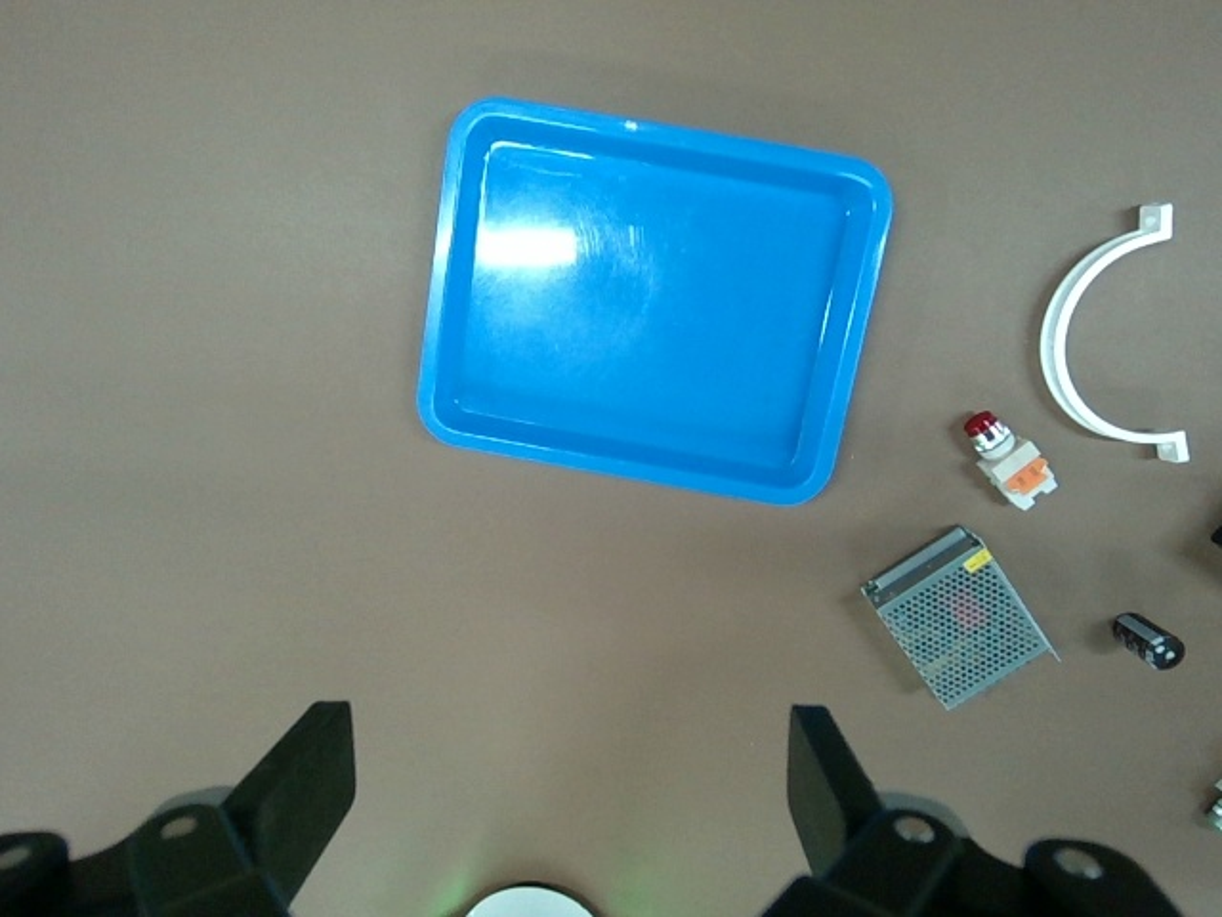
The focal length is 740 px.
Prompt: What is the position of the capacitor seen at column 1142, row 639 expressed in the camera frame? Axes: x right, y down, z forward. Answer in cm.
Response: 41.7, 13.7, 58.2

